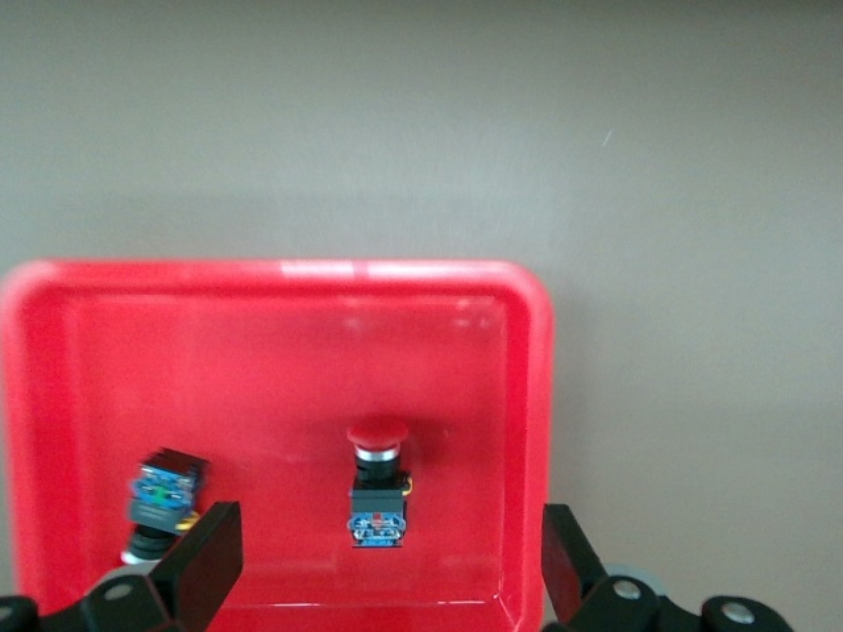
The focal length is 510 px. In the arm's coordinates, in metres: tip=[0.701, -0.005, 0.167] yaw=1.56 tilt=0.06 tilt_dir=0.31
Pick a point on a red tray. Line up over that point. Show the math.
Red tray: at (241, 365)
Spot straight below the gripper: (405, 376)
Error right in the image ≈ -0.108 m
Error up in the image ≈ 0.011 m
Image right, in the arm's axes = (cos(yaw), sin(yaw)) = (cos(1.56), sin(1.56)) = (0.011, 1.000)
Image up, in the arm's axes = (-sin(yaw), cos(yaw)) = (-1.000, 0.011)
Move = error right * image right + error up * image up = -0.108 * (0.011, 1.000) + 0.011 * (-1.000, 0.011) = (-0.012, -0.108) m
Target = tip + move = (0.701, -0.005) + (-0.012, -0.108) = (0.689, -0.113) m
Length of the move = sqrt((-0.012)^2 + (-0.108)^2) = 0.109 m
Lined up to begin with (within 0.02 m)? 0.109 >= 0.02, so no
